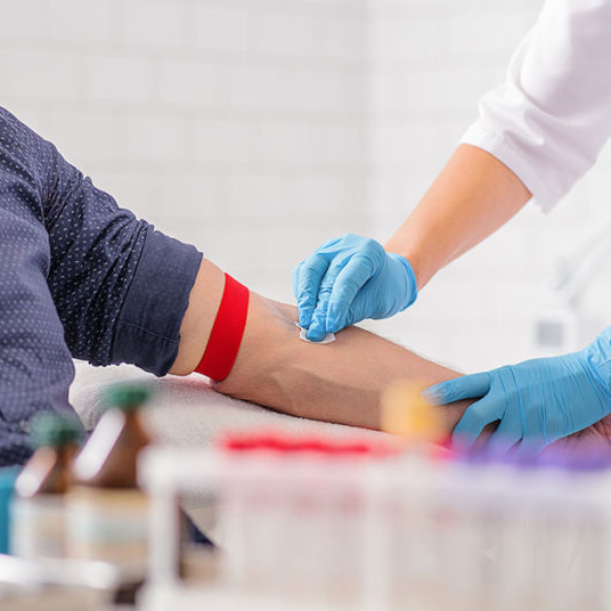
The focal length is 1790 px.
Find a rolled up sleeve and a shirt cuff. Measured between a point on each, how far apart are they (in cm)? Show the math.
Rolled up sleeve: pixel (114, 276), depth ≈ 159.4 cm
Shirt cuff: pixel (155, 303), depth ≈ 159.1 cm
Difference across the image ≈ 4.4 cm
Depth difference = 159.4 − 159.1 = 0.3 cm
Straight-line distance = √(difference across the image² + depth difference²) = √(4.4² + 0.3²) = 4.4 cm
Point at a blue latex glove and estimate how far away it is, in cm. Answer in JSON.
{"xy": [543, 394], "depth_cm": 158.1}
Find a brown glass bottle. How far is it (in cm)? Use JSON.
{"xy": [110, 486], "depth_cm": 103.9}
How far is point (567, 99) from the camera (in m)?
1.770
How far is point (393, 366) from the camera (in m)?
1.629
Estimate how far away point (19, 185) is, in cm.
154.8
